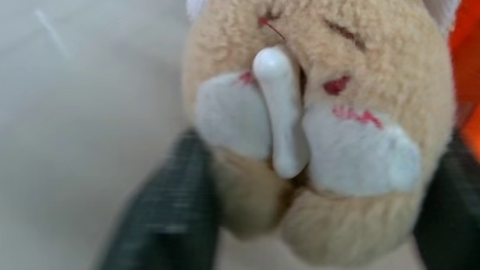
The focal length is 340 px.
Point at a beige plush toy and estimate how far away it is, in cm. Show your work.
Pixel: (319, 93)
Edge pixels: (185, 106), (454, 97)
Apparent size = sqrt((454 - 185)**2 + (106 - 97)**2) = 269 px
Real size ~ 5.8 cm
Depth = focal length * real size / apparent size = 340 * 5.8 / 269 = 7.3 cm
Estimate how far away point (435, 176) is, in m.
0.07
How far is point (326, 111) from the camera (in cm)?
6.5
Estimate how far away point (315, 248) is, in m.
0.07
